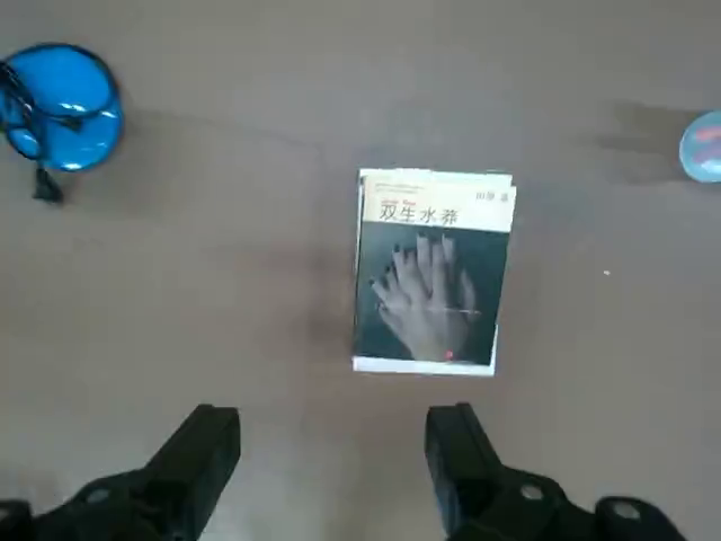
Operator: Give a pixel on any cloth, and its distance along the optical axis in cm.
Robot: not in frame
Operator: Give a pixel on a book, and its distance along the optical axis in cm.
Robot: (432, 271), 49 cm
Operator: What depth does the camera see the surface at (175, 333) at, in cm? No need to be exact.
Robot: 57 cm
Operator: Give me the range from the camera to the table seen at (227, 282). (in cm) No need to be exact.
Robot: 55 cm
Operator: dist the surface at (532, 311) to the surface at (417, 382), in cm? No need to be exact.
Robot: 18 cm
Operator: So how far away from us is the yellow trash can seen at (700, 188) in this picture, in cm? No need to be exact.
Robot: not in frame
